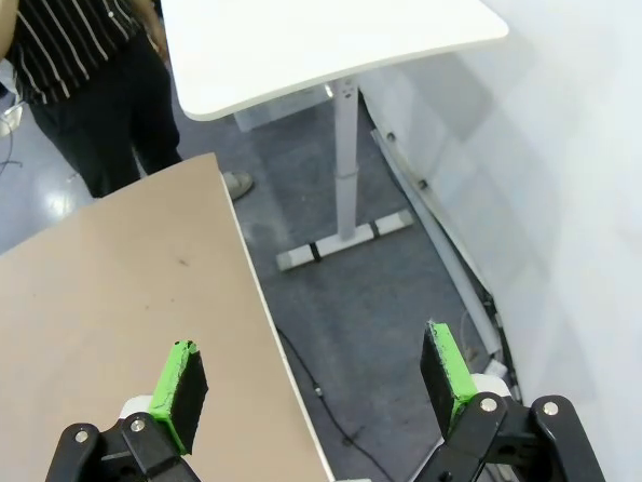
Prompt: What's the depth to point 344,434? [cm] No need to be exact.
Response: 114 cm

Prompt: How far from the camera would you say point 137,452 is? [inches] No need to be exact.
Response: 3 in

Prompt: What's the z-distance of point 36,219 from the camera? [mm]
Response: 1564 mm

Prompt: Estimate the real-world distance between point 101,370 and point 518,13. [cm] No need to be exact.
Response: 96 cm

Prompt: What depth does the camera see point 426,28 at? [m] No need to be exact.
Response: 0.59 m

